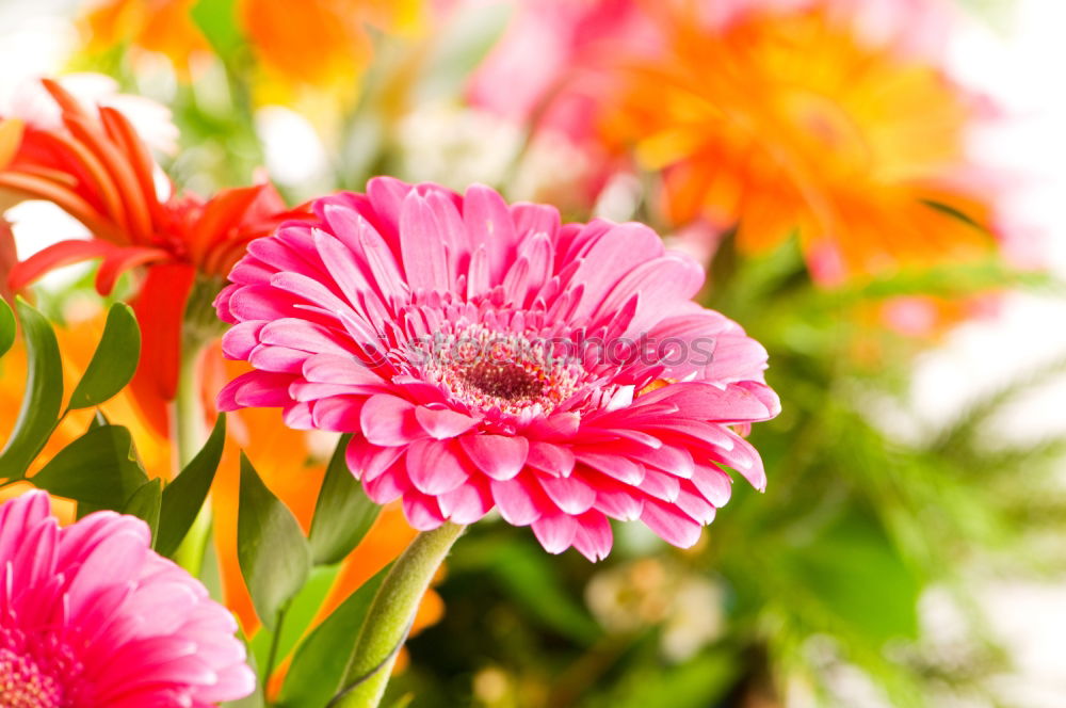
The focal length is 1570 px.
The distance from the camera to the dark red flower center located at 503,380 comes out to 298 mm.
Seen from the camera, the flower center disc located at 500,372 lies further off than the spot at pixel 446,465 by about 54 mm.
From the lens, the green leaf located at 269,547 is about 273 mm away.
